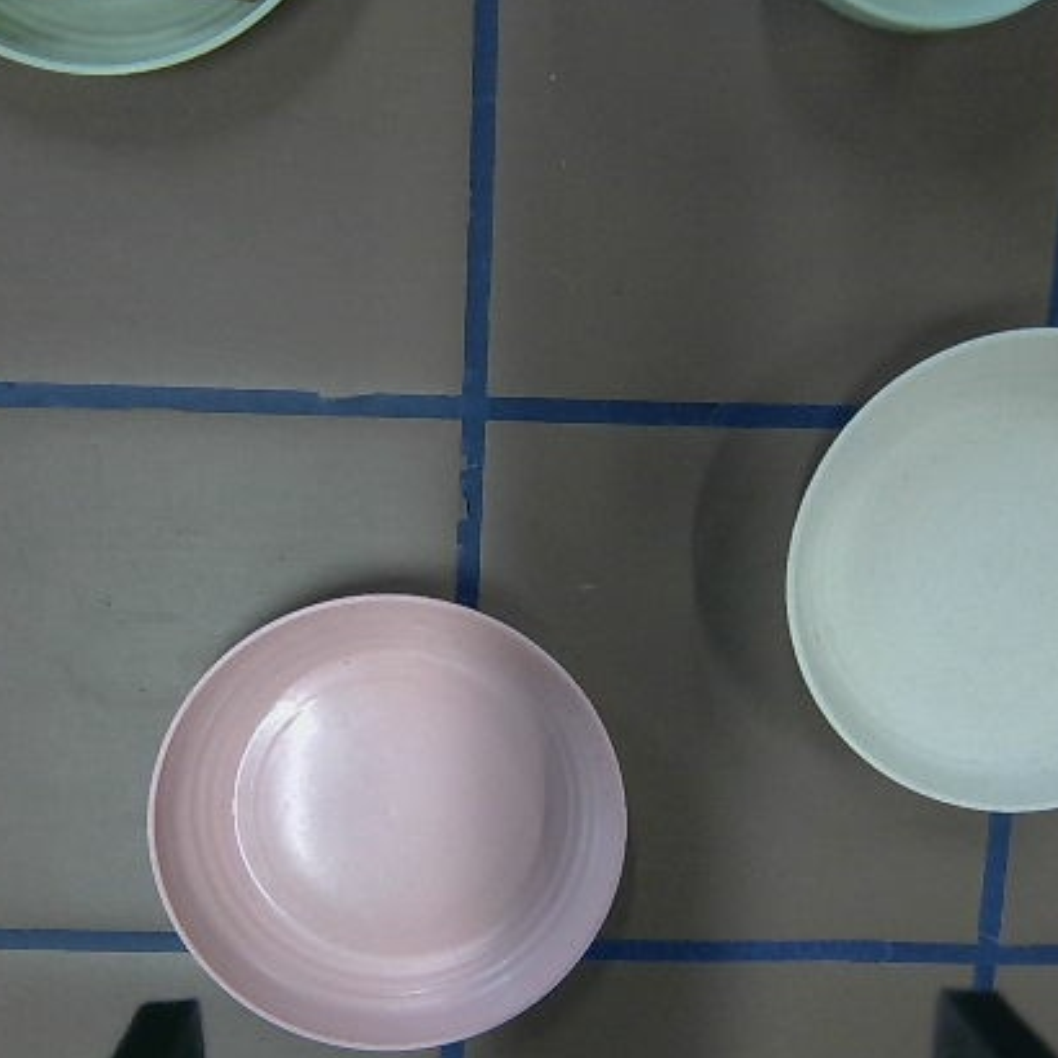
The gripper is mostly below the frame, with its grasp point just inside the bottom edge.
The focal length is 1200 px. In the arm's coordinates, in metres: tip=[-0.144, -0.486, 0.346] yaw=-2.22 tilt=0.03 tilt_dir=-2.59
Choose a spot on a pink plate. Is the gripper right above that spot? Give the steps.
Pink plate: pixel (390, 821)
Spot straight below the gripper: (482, 629)
Error right in the image ≈ -0.041 m
Error up in the image ≈ -0.087 m
Image right, in the arm's axes = (cos(yaw), sin(yaw)) = (cos(-2.22), sin(-2.22)) = (-0.605, -0.797)
Image up, in the arm's axes = (-sin(yaw), cos(yaw)) = (0.797, -0.605)
Move = error right · image right + error up · image up = -0.041 · (-0.605, -0.797) + (-0.087) · (0.797, -0.605) = (-0.045, 0.085) m
New position = tip + move = (-0.144, -0.486) + (-0.045, 0.085) = (-0.189, -0.401) m
Distance to move = √((-0.045)² + 0.085²) = 0.096 m
Lined up (within 0.02 m)? 0.096 ≥ 0.02, so no
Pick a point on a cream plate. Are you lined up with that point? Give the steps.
Cream plate: pixel (1033, 543)
Spot straight below the gripper: (482, 629)
Error right in the image ≈ 0.236 m
Error up in the image ≈ 0.031 m
Image right, in the arm's axes = (cos(yaw), sin(yaw)) = (cos(-2.22), sin(-2.22)) = (-0.605, -0.797)
Image up, in the arm's axes = (-sin(yaw), cos(yaw)) = (0.797, -0.605)
Move = error right · image right + error up · image up = 0.236 · (-0.605, -0.797) + 0.031 · (0.797, -0.605) = (-0.118, -0.207) m
New position = tip + move = (-0.144, -0.486) + (-0.118, -0.207) = (-0.262, -0.693) m
Distance to move = √((-0.118)² + (-0.207)²) = 0.238 m
Lined up (within 0.02 m)? 0.238 ≥ 0.02, so no
